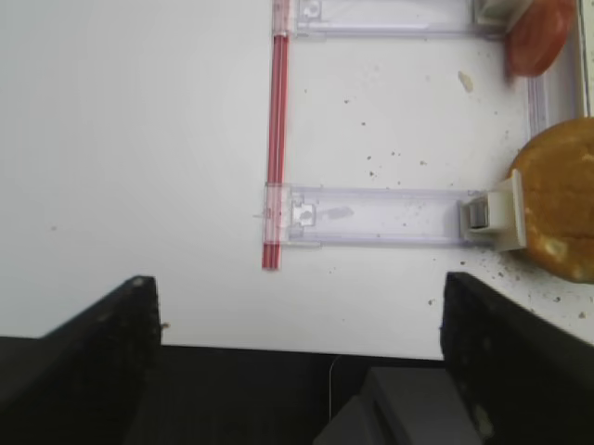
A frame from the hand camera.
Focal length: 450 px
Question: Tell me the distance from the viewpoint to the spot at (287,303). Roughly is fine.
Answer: 11 inches.

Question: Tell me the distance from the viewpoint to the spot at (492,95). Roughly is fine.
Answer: 12 inches.

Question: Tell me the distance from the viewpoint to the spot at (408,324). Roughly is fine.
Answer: 11 inches.

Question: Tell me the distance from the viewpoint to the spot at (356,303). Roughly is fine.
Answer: 11 inches.

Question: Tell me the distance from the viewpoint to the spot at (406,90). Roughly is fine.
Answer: 12 inches.

